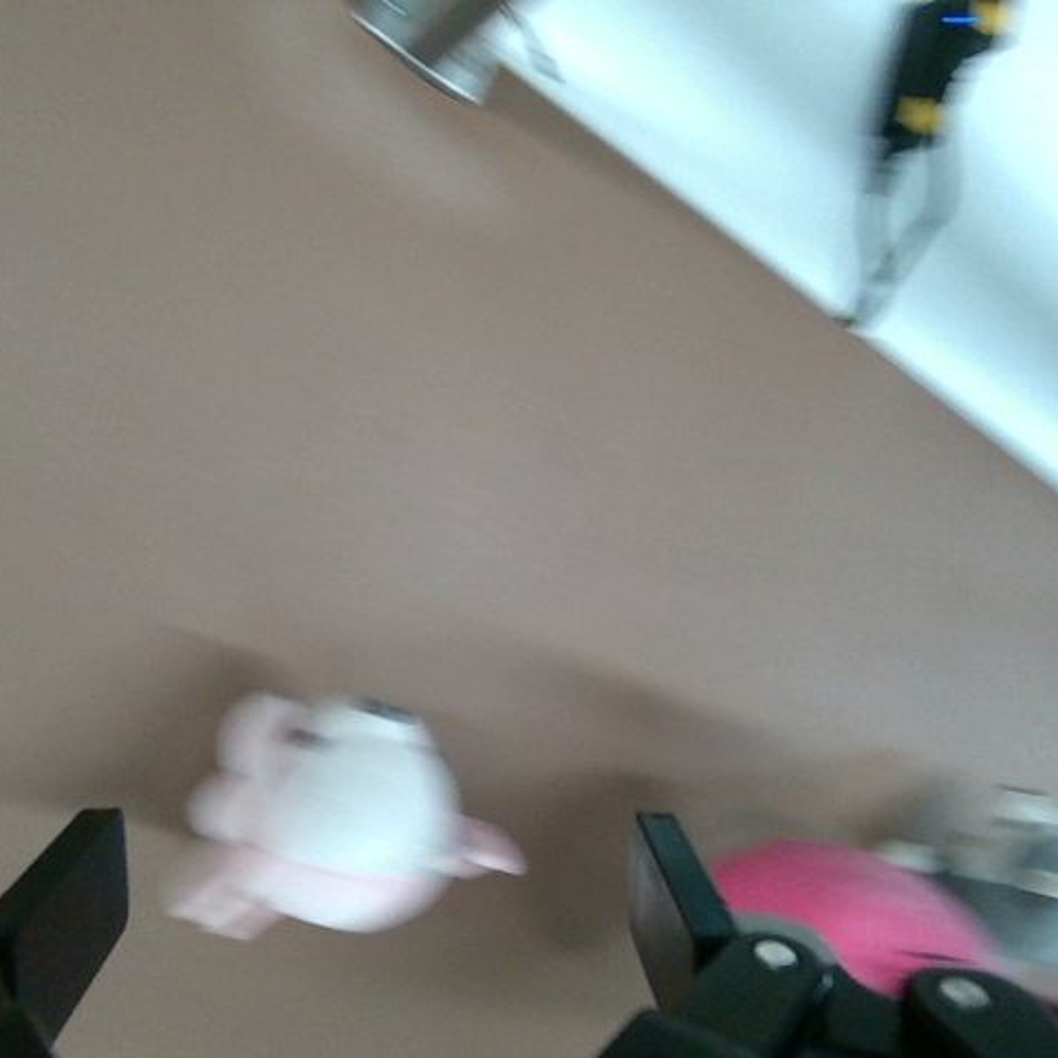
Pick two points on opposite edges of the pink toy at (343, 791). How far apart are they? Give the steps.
Physical size ≈ 10.7 cm
Edge pixels: (343, 699), (343, 929)
Apparent size = 929 − 699 = 230 px
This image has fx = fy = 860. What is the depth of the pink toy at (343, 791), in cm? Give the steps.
Depth = focal length × physical size / apparent size = 860 × 10.7 / 230 = 40.0 cm
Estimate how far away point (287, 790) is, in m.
0.41
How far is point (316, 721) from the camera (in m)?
0.43
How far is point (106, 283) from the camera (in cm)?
46.8
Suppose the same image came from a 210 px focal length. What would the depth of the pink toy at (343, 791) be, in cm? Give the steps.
Depth = focal length × physical size / apparent size = 210 × 10.7 / 230 = 9.8 cm
